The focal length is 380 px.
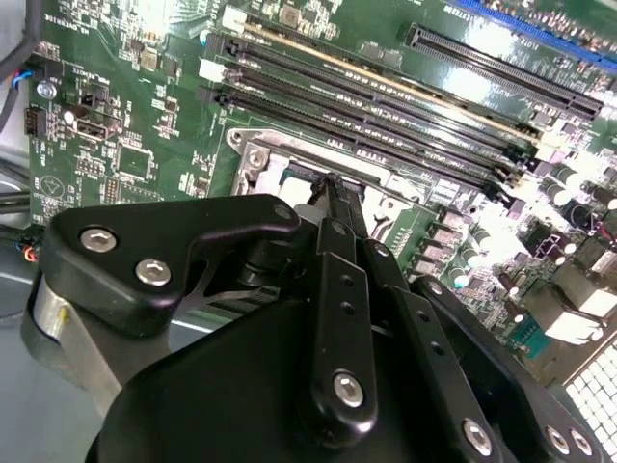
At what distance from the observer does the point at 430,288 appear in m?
0.122

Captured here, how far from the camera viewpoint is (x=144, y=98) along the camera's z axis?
176 millimetres

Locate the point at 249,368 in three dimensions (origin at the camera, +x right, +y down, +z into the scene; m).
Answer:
(-0.011, 0.025, 0.069)

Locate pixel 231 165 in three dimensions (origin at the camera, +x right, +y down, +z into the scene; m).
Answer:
(-0.038, -0.031, 0.190)

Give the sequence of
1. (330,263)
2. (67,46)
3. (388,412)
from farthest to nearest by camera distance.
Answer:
(67,46)
(330,263)
(388,412)

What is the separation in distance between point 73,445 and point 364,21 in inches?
8.57

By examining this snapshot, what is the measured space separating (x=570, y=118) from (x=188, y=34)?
0.176m

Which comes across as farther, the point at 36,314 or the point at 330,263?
the point at 330,263

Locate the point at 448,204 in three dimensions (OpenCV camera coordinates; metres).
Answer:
(0.074, -0.012, 0.199)

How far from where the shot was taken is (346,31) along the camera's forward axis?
0.524 ft

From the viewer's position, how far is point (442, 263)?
216 millimetres

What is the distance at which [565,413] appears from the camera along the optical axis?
90 mm

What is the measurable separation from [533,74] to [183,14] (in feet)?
0.490

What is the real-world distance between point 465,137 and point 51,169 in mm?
206

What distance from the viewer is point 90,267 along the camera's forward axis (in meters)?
0.068

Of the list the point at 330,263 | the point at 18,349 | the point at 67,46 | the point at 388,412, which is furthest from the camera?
the point at 18,349

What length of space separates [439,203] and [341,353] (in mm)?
146

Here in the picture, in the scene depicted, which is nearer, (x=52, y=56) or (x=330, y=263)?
(x=330, y=263)

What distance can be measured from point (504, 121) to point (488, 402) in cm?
13.0

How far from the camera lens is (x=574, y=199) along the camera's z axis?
19.6 cm

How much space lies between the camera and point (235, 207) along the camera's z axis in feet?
0.349

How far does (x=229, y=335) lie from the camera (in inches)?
2.91
